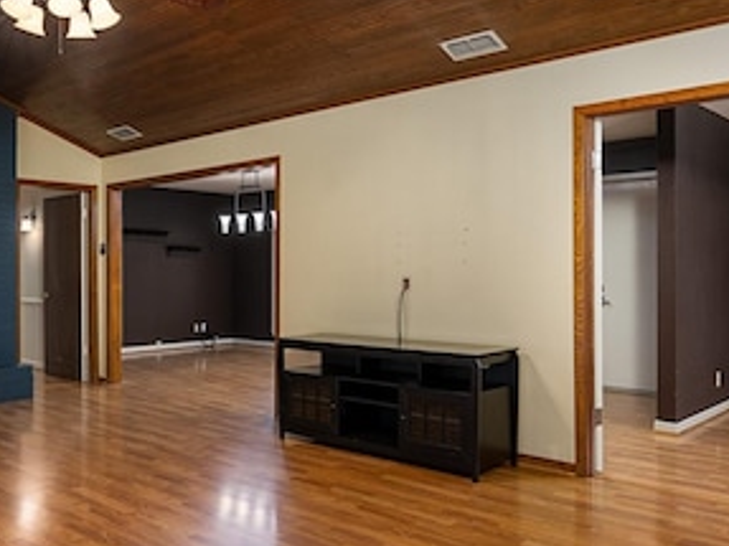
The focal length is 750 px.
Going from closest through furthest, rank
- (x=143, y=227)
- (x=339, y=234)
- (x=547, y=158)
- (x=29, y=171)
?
(x=547, y=158) < (x=339, y=234) < (x=29, y=171) < (x=143, y=227)

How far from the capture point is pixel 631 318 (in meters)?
8.33

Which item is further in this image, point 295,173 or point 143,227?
point 143,227

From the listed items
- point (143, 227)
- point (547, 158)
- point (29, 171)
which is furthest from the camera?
point (143, 227)

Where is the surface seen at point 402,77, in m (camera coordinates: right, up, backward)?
(0.23, 1.42, -5.59)

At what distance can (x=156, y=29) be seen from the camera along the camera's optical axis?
209 inches

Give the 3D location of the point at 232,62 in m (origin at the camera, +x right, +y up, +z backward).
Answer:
(-1.03, 1.63, -5.66)

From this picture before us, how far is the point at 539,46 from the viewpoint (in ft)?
16.3

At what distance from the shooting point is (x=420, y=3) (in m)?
4.63

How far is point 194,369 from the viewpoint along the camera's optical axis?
366 inches

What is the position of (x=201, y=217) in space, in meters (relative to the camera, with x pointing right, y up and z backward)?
(-2.66, 0.91, -11.86)

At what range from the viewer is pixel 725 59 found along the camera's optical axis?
4515mm

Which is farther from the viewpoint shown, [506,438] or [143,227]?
[143,227]

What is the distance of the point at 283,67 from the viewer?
222 inches

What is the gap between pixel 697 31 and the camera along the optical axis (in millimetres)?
4595

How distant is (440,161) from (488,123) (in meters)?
0.44

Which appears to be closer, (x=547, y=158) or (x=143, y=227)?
(x=547, y=158)

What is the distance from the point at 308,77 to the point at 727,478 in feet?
12.5

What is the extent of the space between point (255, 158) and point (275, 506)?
3550mm

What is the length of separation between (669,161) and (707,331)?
1.52 m

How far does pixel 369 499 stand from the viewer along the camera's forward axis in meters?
4.34

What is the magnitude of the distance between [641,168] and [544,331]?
3.43 meters

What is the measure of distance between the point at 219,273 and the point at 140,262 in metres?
1.61
